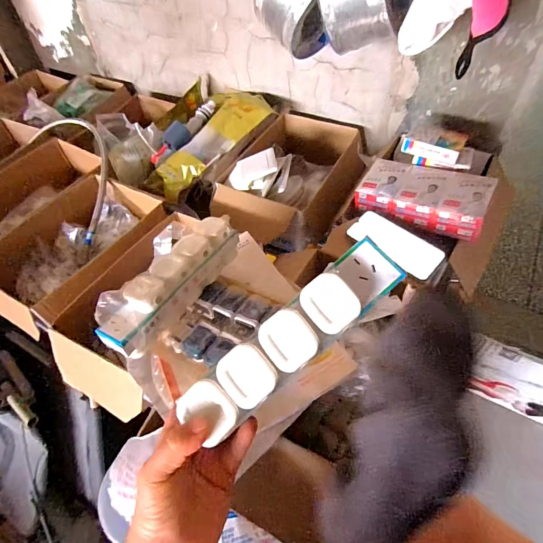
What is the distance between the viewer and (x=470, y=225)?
0.586 metres

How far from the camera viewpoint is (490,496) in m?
1.273

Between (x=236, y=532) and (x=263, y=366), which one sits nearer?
(x=263, y=366)

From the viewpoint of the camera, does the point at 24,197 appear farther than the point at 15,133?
No

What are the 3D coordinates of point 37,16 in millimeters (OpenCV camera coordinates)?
(-816, -888, 1251)

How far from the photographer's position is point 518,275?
1.892 m

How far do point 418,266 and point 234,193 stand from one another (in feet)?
1.276

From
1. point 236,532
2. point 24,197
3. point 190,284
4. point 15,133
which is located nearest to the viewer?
point 236,532

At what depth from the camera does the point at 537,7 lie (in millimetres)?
582

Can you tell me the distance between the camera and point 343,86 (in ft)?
2.779

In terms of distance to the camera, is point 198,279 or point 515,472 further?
point 515,472

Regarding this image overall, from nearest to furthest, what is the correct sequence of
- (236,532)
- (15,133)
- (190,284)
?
1. (236,532)
2. (190,284)
3. (15,133)

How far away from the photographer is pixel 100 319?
1.362 ft

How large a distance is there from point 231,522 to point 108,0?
1289mm

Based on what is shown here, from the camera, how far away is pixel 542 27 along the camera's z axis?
0.596m

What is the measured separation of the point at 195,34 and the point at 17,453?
131.4 centimetres

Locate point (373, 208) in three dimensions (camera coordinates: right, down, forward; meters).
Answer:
(0.190, -0.118, 0.673)

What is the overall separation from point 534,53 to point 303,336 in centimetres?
69.6

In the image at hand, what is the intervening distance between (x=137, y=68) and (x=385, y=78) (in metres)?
0.799

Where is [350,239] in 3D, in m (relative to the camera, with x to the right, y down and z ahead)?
(0.138, -0.056, 0.626)

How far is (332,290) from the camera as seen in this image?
290mm

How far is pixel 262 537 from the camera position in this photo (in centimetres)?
41.1

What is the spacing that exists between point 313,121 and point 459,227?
0.490 meters
